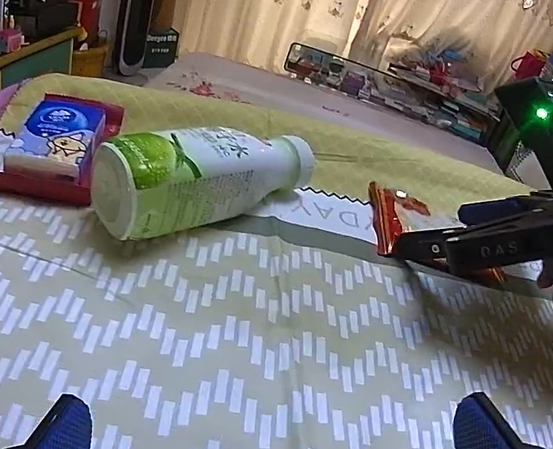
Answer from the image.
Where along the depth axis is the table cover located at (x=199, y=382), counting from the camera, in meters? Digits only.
0.19
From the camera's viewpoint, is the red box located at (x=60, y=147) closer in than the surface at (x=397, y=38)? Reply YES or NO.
YES.
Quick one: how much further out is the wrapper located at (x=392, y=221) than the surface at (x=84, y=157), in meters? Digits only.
0.06
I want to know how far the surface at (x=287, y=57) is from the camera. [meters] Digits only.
2.55
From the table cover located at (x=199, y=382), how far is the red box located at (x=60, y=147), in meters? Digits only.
0.17
